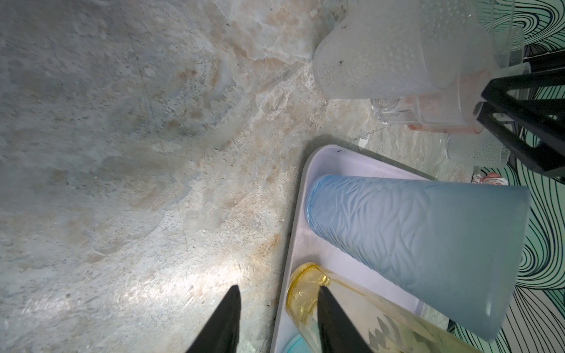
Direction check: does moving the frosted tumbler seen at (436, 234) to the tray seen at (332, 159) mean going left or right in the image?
Left.
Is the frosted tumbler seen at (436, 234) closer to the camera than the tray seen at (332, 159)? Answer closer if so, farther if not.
Closer.
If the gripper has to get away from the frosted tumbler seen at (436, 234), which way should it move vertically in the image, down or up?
Down.
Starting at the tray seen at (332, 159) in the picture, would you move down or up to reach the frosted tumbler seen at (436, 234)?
Down.
